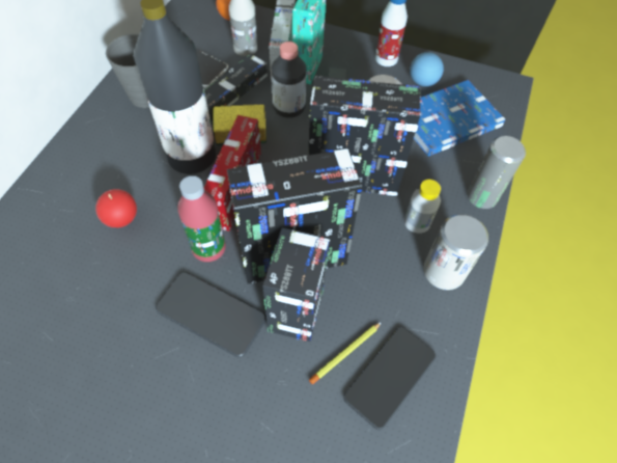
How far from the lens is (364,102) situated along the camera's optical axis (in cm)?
73.5

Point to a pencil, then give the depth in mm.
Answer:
[343,354], 738 mm

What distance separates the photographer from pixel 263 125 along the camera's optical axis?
3.008 ft

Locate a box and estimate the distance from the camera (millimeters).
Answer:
(295, 206), 642 millimeters

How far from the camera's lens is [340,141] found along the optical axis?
791mm

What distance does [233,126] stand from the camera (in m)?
0.85

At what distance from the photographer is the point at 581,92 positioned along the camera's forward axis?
7.479ft

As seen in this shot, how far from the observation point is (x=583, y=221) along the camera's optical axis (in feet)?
6.32

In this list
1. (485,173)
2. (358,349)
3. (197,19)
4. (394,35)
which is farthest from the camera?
(197,19)

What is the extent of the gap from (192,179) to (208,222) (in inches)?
2.79

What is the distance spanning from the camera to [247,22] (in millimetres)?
1002

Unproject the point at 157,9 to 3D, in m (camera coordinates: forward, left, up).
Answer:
(0.658, 0.197, 0.287)

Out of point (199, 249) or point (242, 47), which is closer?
point (199, 249)

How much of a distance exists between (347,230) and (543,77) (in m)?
2.02

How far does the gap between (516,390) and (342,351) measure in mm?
1088

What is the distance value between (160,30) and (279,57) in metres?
0.26

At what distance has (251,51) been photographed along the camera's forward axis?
1.06 m

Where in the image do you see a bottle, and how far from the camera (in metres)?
[288, 82], 0.906 metres

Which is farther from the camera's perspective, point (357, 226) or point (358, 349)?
point (357, 226)

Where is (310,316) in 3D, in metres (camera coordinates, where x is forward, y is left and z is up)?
(0.669, -0.002, -0.110)
